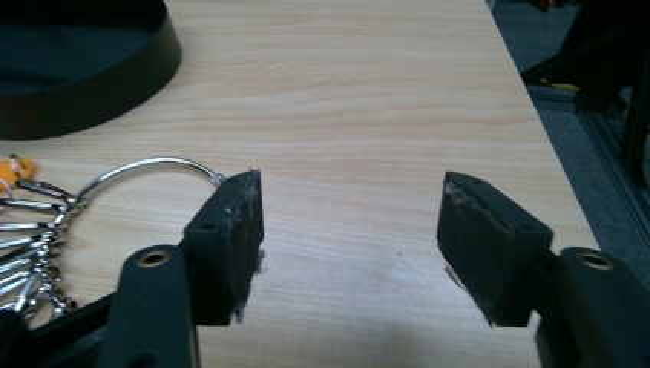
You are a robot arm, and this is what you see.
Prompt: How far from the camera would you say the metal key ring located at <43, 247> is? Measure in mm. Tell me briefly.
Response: Looks like 145 millimetres.

